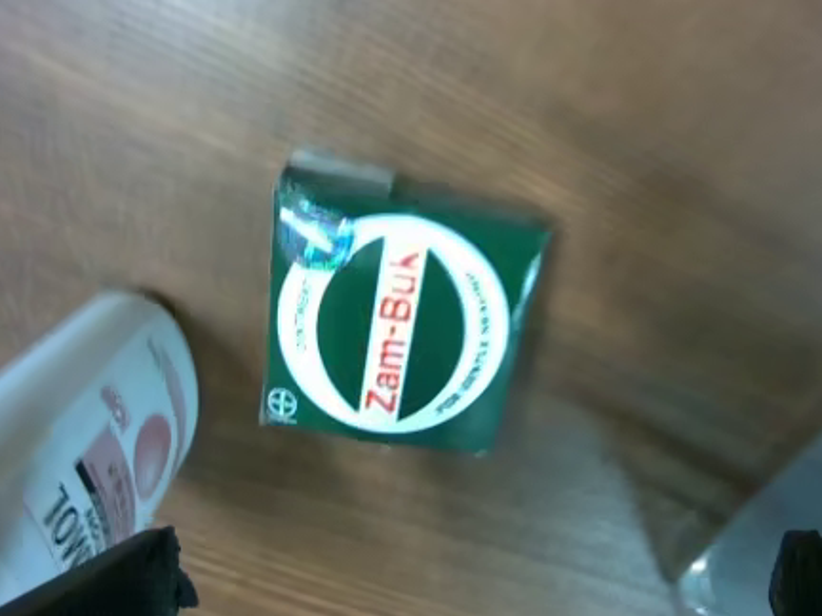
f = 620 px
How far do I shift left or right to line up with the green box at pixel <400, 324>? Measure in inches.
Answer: left: 0.7 inches
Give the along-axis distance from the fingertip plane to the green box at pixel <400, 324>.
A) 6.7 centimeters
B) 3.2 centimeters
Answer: A)
